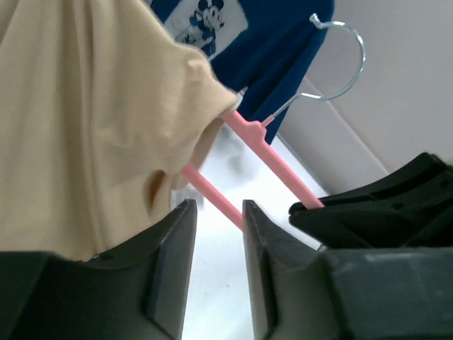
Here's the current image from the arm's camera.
- To get my fingers lined up with the tan fabric at pixel 109,105, which way and how far do I move sideways?
- The off-center distance of the tan fabric at pixel 109,105 from the gripper centerline is 0.073 metres to the left.
- From the tips of the fingers, how far forward along the approach axis is the tan fabric at pixel 109,105?
- Projected onto the approach axis, the distance from the fingertips to the tan fabric at pixel 109,105 comes to 0.070 metres.
